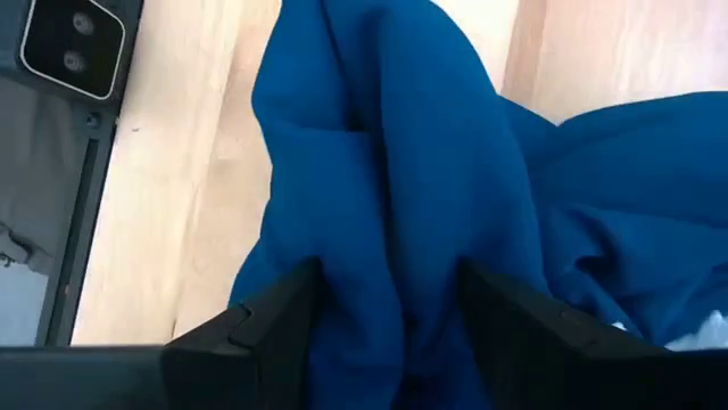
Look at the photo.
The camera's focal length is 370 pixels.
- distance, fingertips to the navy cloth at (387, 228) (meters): 0.013
